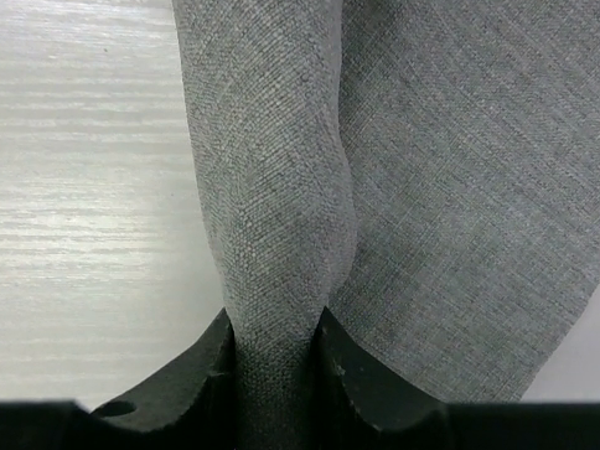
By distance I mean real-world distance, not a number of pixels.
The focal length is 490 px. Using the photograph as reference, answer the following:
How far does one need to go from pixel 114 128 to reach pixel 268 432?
0.305ft

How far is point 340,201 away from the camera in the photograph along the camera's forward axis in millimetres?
119

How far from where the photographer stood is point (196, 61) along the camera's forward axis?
11.9 centimetres

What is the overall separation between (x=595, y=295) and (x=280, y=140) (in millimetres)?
128

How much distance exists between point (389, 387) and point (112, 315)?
0.095 m

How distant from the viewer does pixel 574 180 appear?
0.518ft

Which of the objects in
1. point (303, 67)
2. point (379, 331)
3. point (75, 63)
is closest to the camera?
point (303, 67)

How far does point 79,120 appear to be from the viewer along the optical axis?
0.136 meters

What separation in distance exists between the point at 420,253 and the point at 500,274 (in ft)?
0.093

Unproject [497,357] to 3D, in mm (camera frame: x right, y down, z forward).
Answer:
(66, 45, 162)

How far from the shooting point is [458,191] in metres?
0.152

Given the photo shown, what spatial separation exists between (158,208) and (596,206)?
14.0 cm

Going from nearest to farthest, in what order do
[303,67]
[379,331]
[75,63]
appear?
[303,67] < [75,63] < [379,331]

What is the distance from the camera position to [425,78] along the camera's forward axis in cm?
14.6

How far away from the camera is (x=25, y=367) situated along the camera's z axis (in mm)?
145

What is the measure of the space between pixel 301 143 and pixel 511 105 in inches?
3.03

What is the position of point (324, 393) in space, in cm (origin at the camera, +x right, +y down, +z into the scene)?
(0.5, 3.7, 10.5)

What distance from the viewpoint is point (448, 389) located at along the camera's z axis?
161mm

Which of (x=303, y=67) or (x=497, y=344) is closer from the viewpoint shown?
(x=303, y=67)

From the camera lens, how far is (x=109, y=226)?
142mm

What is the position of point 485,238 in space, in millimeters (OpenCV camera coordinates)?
(58, 4, 155)

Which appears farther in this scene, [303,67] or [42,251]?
[42,251]

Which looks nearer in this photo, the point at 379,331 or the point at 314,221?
the point at 314,221
